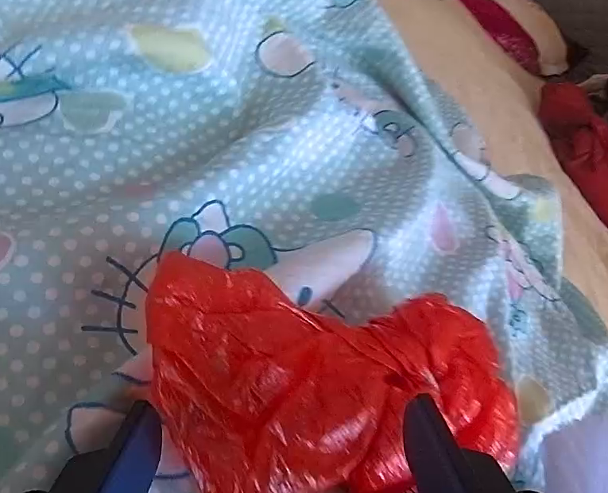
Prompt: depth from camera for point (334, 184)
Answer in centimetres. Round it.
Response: 21

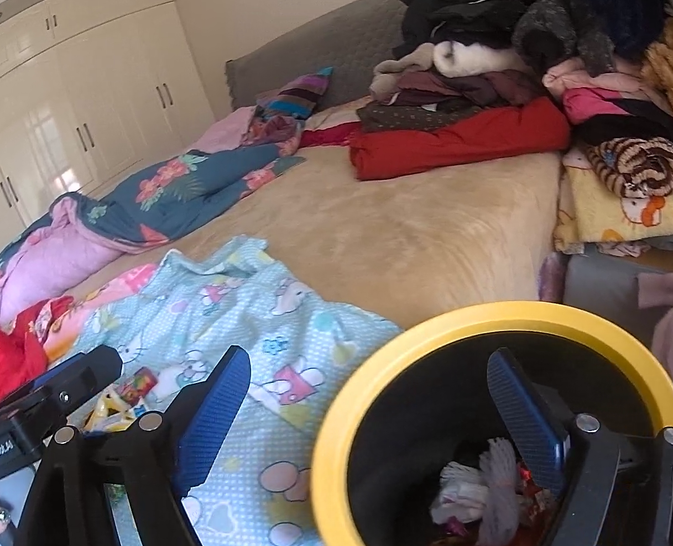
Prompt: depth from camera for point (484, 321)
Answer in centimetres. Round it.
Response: 28

